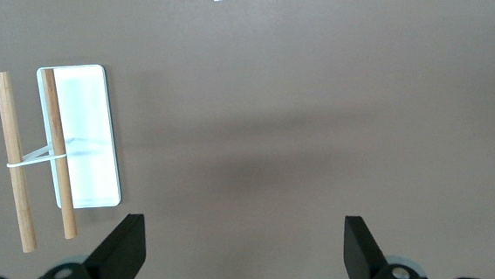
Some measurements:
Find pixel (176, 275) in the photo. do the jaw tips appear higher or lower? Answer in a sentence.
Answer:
The jaw tips are higher in the photo.
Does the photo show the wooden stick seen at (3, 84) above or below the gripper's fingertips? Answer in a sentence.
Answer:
The wooden stick seen at (3, 84) appears above the gripper's fingertips in the photo.
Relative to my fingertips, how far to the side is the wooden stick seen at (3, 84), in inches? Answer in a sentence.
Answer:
To line the gripper up with the wooden stick seen at (3, 84), it needs to move 12.4 in to the left.
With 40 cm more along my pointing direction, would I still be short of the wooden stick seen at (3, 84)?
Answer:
No.
